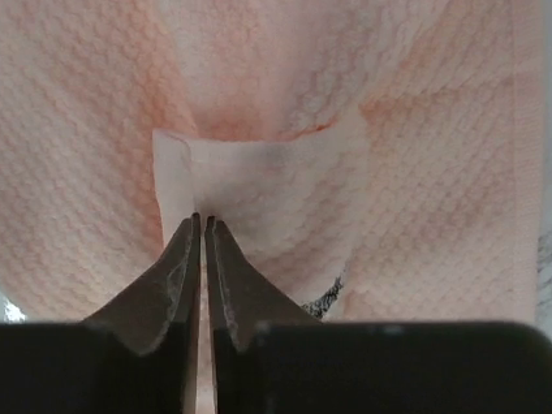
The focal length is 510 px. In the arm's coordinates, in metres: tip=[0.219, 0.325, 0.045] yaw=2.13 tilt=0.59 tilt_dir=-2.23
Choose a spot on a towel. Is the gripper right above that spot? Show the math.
Towel: pixel (83, 47)
Going straight down, the gripper lands at: (225, 189)
Offset right in the image ≈ -0.041 m
Offset up in the image ≈ 0.050 m
Image right, in the arm's axes = (cos(yaw), sin(yaw)) = (cos(2.13), sin(2.13)) = (-0.531, 0.848)
Image up, in the arm's axes = (-sin(yaw), cos(yaw)) = (-0.848, -0.531)
Move = offset right × image right + offset up × image up = -0.041 × (-0.531, 0.848) + 0.050 × (-0.848, -0.531) = (-0.021, -0.061) m
Target = tip + move = (0.219, 0.325) + (-0.021, -0.061) = (0.198, 0.264) m
Distance to move = √((-0.021)² + (-0.061)²) = 0.065 m
Lined up (within 0.02 m)? 0.065 ≥ 0.02, so no
